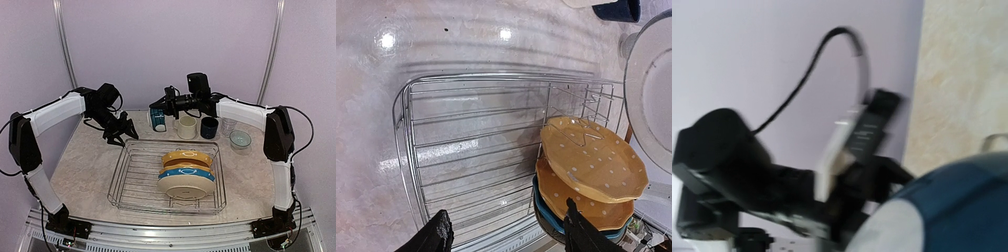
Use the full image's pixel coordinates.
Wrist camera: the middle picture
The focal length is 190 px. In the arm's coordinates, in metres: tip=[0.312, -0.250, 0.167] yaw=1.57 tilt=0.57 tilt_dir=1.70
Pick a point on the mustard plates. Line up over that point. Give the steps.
Mustard plates: at (593, 160)
Where the gripper would land: (434, 126)
Offset right in the image: about 0.193 m
Offset up in the image: about -0.065 m
Image right, in the arm's axes = (cos(yaw), sin(yaw)) = (cos(1.57), sin(1.57)) = (0.001, 1.000)
Image up, in the arm's axes = (-sin(yaw), cos(yaw)) = (-1.000, 0.001)
Move = offset right * image right + offset up * image up = 0.193 * (0.001, 1.000) + (-0.065) * (-1.000, 0.001) = (0.065, 0.193) m
Goal = tip + move = (0.312, -0.250) + (0.065, 0.193) = (0.377, -0.057) m
Length of the move = sqrt(0.065^2 + 0.193^2) = 0.204 m
Lined up already (within 0.02 m)? 0.204 >= 0.02, so no
